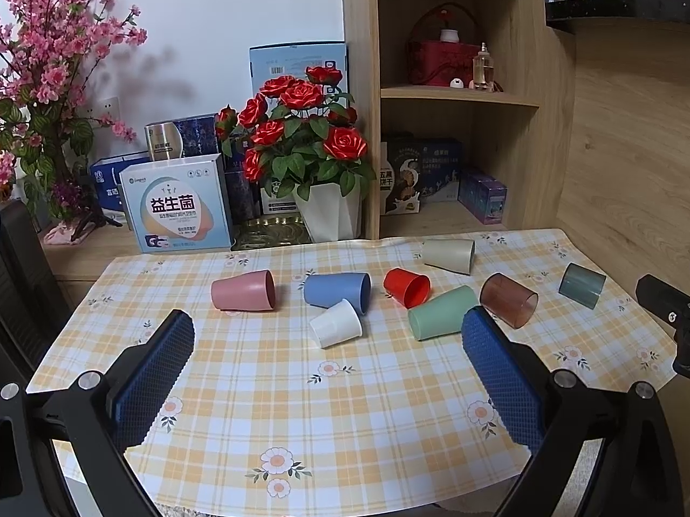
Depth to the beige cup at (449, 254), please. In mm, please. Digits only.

632

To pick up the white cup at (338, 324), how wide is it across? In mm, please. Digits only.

71

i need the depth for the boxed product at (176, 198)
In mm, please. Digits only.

771

